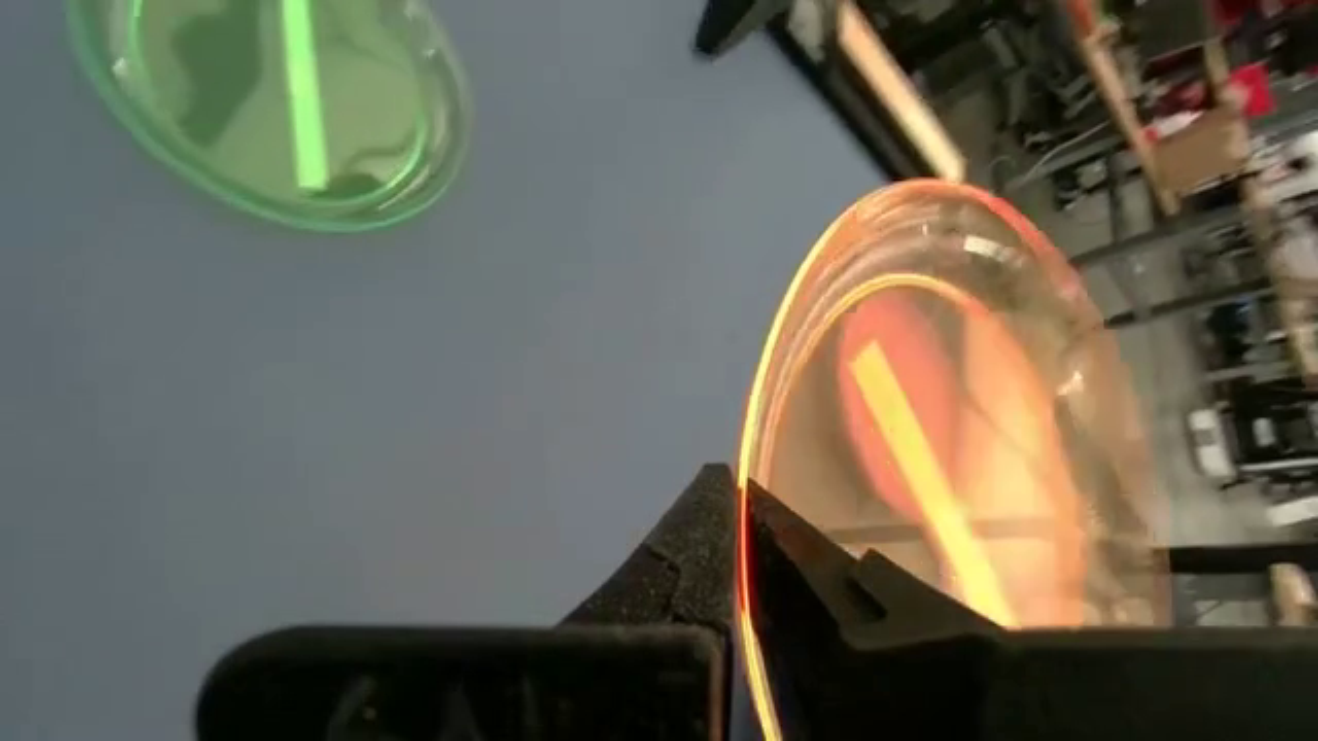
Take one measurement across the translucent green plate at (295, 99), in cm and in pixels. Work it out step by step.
Real size ≈ 15.7 cm
Opposite edges: (118, 115), (470, 115)
Size in pixels = 470 - 118 = 352 px
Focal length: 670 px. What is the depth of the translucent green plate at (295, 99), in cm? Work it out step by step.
Distance from the camera = focal length * real size / size in pixels = 670 * 15.7 / 352 = 29.9 cm
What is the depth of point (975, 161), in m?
3.151
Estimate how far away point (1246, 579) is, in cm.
208.2
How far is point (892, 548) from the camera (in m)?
0.150
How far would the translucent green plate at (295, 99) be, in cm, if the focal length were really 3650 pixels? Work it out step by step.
Distance from the camera = focal length * real size / size in pixels = 3650 * 15.7 / 352 = 162.8 cm
